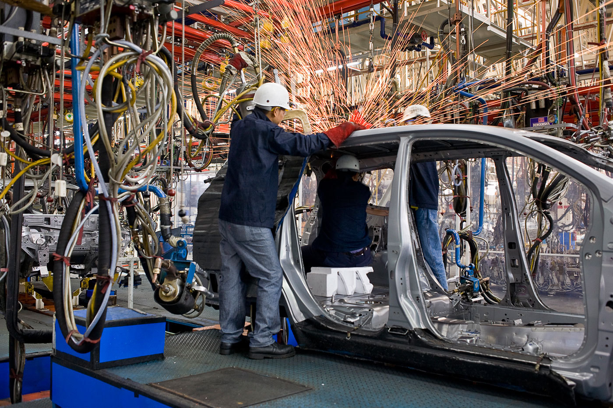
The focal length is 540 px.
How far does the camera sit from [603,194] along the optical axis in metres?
2.53

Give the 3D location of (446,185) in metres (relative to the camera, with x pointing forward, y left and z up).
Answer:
(7.70, -2.01, 0.26)

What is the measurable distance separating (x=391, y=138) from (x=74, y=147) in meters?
1.92

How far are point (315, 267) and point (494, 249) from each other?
6.65m

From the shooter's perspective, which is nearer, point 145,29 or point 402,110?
point 145,29

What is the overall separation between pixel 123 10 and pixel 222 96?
1.94 meters

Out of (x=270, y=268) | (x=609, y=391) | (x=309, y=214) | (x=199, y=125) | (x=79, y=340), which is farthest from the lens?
(x=309, y=214)

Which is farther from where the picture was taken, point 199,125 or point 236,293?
point 199,125

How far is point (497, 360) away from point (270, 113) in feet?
7.13

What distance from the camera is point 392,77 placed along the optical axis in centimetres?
739

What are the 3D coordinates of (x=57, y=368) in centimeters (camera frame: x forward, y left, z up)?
(371, 173, -114)

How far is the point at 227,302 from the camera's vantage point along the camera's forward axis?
3.84 meters

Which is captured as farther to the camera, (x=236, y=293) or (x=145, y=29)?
(x=236, y=293)

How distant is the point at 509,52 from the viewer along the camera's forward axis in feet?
20.2

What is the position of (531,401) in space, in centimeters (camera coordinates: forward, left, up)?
(271, -114, -100)

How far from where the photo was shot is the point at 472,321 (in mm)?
3848

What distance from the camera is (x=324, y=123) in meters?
6.45

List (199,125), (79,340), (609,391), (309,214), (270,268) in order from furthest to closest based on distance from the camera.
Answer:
(309,214)
(199,125)
(270,268)
(79,340)
(609,391)

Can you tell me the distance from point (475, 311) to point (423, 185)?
129 cm

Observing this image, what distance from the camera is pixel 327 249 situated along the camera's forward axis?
427cm

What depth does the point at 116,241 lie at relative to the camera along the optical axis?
292 centimetres

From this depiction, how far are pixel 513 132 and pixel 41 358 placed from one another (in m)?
4.97

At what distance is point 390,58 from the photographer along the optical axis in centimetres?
692
